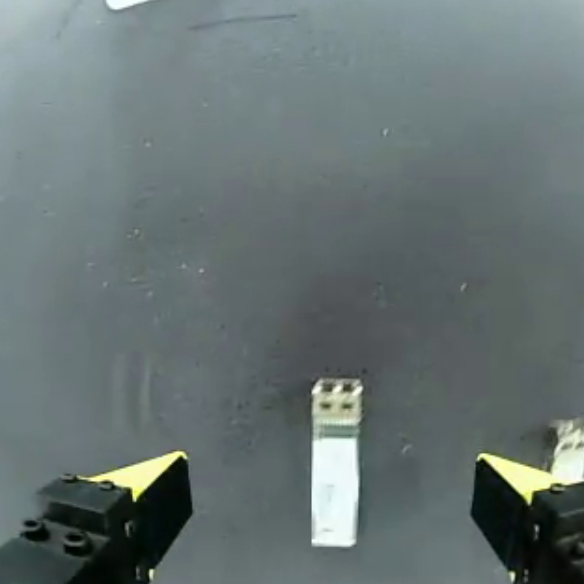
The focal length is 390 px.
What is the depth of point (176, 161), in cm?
13.6
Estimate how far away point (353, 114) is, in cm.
13.2
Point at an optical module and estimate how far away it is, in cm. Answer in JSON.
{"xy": [336, 463], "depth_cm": 11.8}
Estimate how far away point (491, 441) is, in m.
0.122
